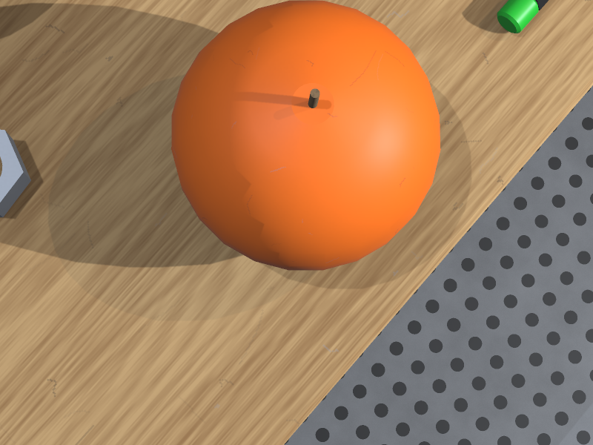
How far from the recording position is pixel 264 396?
1.200 feet

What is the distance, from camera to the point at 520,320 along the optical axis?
1098 mm

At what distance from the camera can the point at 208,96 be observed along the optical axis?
31.5 centimetres

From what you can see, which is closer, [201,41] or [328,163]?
[328,163]

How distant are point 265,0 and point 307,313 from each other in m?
0.106

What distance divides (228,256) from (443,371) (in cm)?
74.4

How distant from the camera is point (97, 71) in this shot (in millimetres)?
381

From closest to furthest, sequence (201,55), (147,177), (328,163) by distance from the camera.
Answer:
(328,163) → (201,55) → (147,177)

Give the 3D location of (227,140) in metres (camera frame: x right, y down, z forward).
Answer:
(-0.019, -0.022, 0.310)

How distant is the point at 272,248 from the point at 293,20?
0.063 meters

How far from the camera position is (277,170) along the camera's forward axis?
12.09 inches

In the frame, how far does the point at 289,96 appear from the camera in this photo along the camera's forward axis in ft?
1.006

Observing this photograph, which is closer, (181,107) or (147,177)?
(181,107)

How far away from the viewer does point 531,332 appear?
1.097 m

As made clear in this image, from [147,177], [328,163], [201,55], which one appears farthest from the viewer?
[147,177]

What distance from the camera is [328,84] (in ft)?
1.010

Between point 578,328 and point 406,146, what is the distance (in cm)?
82.9

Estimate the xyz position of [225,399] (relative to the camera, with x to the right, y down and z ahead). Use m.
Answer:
(-0.022, 0.056, 0.365)

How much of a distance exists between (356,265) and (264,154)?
0.079m

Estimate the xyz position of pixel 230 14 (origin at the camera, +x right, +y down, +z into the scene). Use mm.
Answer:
(-22, -69, 386)

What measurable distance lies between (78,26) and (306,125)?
0.115 metres

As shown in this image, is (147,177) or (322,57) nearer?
(322,57)

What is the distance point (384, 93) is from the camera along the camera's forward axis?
31.2cm
